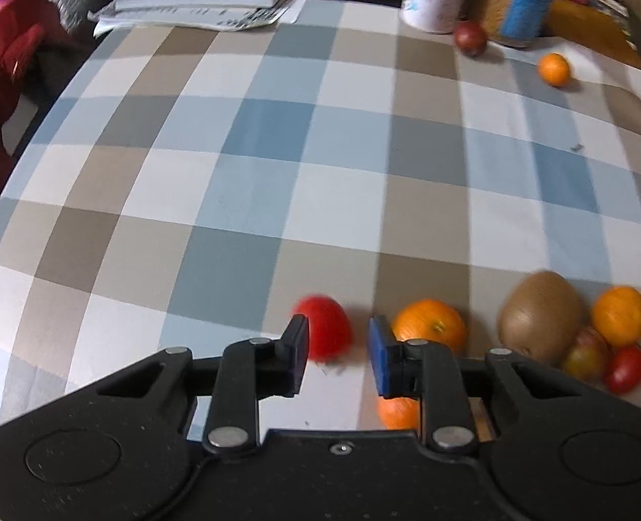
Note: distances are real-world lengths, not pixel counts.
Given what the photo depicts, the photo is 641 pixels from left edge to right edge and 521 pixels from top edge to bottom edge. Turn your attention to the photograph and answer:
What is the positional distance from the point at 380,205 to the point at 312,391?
5.33 inches

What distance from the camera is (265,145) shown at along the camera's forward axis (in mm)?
289

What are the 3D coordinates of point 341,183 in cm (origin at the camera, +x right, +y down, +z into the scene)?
(1.5, -5.6, 27.4)

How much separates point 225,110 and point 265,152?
6.4cm

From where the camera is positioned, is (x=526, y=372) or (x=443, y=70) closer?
(x=526, y=372)

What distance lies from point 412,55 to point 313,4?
147mm

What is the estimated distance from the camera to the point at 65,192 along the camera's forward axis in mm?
275

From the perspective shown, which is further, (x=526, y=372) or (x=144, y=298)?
(x=144, y=298)

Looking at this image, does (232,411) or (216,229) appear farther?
(216,229)

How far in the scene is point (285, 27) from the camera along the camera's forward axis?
1.176 ft

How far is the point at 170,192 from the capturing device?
10.73 inches

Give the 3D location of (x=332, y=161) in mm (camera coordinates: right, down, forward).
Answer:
(8, -75, 283)

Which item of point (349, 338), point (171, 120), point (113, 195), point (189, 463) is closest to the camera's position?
point (189, 463)

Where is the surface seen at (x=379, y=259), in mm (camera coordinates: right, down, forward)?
(39, 0, 250)

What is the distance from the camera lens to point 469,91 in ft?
1.045

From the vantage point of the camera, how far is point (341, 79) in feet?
1.055

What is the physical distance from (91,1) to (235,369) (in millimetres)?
707

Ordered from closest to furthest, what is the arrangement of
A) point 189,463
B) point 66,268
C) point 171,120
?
point 189,463, point 66,268, point 171,120

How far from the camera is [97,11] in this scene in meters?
0.478

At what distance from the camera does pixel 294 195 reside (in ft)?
0.887

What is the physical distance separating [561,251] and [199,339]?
10.51 inches

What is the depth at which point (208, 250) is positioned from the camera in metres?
0.254

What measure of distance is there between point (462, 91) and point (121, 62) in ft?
1.207
